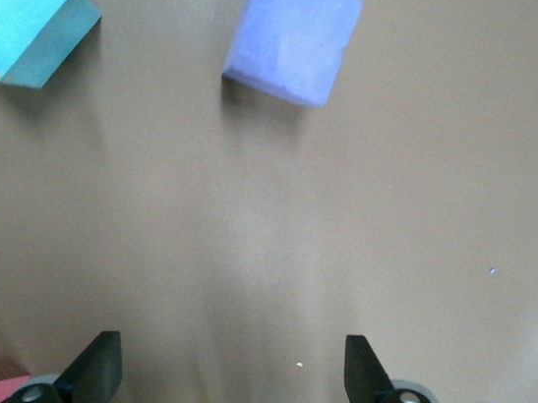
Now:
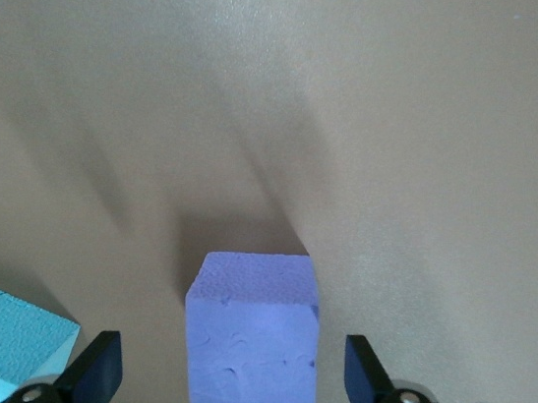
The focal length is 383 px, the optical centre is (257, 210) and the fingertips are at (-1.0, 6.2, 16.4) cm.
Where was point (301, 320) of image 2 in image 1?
[347, 9]
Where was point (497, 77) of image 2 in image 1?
out of view
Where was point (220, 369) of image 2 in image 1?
[269, 36]
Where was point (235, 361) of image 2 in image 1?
[284, 32]
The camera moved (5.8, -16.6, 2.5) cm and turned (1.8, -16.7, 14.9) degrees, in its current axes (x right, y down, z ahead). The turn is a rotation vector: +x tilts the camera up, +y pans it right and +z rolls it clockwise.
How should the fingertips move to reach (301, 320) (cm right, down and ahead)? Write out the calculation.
Same point in image 1: (347, 9)
Lens distortion: small
Without the rotation = (347, 9) rotated by (-1.8, 16.7, -14.9) degrees = (412, -27)
Parallax in y = -27 − 320 = -347 px
Pixels from centre = -27 − 210 = -237 px
Depth = (focal length × move down − pixels from centre × move ahead) / parallax = (383 × (-16.6) − (-237) × 2.5) / (-347) = (-6357.8 − (-592.5)) / (-347) = -5765.3 / (-347) = 16.6 cm
Right of the camera = (x − centre x) × depth / focal length = (301 − 257) × 16.6 / 383 = 1.9 cm
Down from the camera = (y − centre y) × depth / focal length = (320 − 210) × 16.6 / 383 = 4.8 cm
From the fingertips = (right, down, depth) − fingertips = (1.9, 4.8, 16.6) − (-1.0, 6.2, 16.4) = (2.9, -1.4, 0.2) cm
Between the fingers? maybe
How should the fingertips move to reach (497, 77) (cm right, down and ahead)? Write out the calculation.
Same point in image 1: out of view, so can't triangulate
Estimated depth ≈ 19.2 cm
Right of the camera ≈ 12.2 cm
Down from the camera ≈ -6.8 cm
From the fingertips = (right, down, depth) − fingertips = (12.2, -6.8, 19.2) − (-1.0, 6.2, 16.4) = (13.2, -13.0, 2.8) cm
Between the fingers? no
